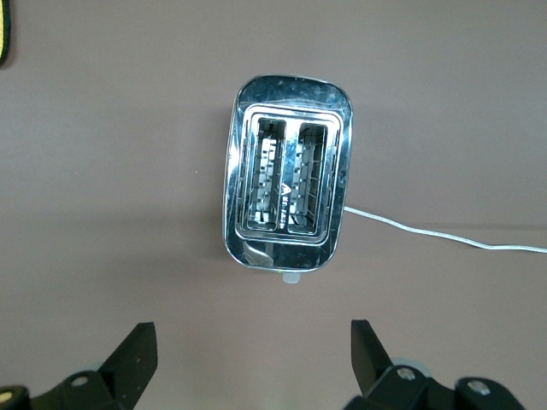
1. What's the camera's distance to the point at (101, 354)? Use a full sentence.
Along the camera's viewing axis, the point at (101, 354) is 24.4 in out.
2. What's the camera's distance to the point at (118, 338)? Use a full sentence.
Along the camera's viewing axis, the point at (118, 338) is 24.3 in out.
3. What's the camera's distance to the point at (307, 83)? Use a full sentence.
Along the camera's viewing axis, the point at (307, 83) is 15.8 in out.
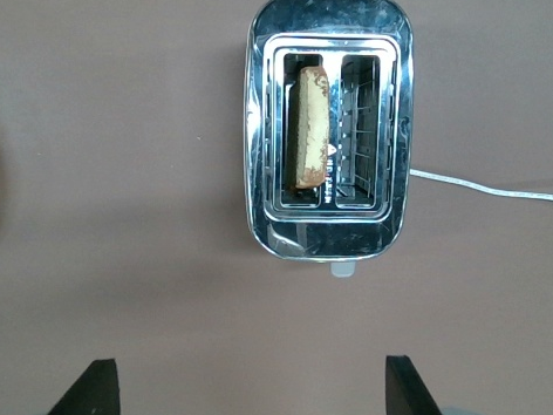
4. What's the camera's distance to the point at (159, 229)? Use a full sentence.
Along the camera's viewing axis, the point at (159, 229) is 24.0 in out.
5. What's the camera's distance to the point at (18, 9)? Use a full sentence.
Along the camera's viewing axis, the point at (18, 9) is 22.0 in out.
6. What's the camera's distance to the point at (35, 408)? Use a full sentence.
Along the camera's viewing axis, the point at (35, 408) is 25.7 in out.
